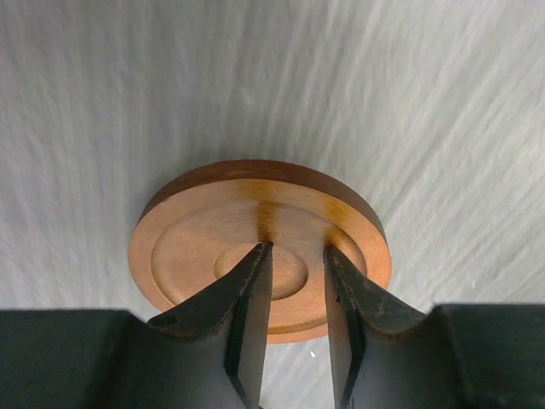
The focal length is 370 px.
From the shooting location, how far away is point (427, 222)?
14.5 centimetres

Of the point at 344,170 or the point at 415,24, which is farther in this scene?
the point at 344,170

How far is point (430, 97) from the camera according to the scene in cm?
10.9

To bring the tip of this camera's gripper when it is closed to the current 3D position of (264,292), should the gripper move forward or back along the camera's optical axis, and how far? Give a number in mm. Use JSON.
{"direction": "back", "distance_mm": 31}

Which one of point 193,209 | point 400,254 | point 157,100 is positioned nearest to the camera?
point 157,100

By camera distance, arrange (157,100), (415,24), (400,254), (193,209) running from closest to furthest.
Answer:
(415,24), (157,100), (193,209), (400,254)

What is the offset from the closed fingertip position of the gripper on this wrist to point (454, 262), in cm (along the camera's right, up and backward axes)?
(7.3, -0.8, -1.2)

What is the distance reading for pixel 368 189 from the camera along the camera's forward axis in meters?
0.135

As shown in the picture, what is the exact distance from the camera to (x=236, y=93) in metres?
0.113

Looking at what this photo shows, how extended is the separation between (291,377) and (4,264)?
177mm

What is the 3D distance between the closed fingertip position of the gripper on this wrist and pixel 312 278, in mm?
18

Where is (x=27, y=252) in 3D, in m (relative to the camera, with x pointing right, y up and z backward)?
(-0.108, -0.021, -0.171)

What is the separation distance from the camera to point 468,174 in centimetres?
12.7

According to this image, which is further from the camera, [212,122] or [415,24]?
[212,122]

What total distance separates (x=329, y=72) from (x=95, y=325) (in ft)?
0.307

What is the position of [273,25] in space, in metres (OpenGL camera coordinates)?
(0.001, 0.048, -0.099)

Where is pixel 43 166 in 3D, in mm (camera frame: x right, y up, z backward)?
(-81, 13, -137)

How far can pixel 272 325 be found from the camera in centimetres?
17.5

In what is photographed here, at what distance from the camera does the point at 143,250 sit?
0.499 feet

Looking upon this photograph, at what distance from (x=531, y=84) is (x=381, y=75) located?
1.82 inches

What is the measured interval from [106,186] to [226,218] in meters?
0.046

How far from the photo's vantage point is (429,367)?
0.036 meters

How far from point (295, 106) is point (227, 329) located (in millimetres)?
72

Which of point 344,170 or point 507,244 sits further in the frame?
point 507,244

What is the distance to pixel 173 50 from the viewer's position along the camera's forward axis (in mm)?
106

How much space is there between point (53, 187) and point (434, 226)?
14.9 centimetres

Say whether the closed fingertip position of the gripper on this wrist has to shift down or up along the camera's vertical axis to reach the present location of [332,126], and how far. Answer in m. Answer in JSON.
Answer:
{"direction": "up", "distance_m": 0.044}
